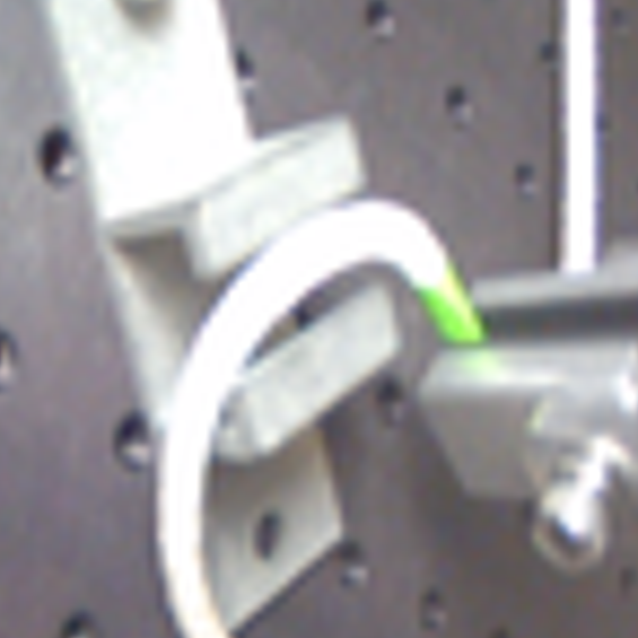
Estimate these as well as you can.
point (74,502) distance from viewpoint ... 13.3cm
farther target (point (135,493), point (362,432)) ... Point (362,432)
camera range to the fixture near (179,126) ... 14.2cm
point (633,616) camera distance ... 23.6cm
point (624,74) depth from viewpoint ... 23.4cm
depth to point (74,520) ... 13.3cm
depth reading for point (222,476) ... 14.7cm
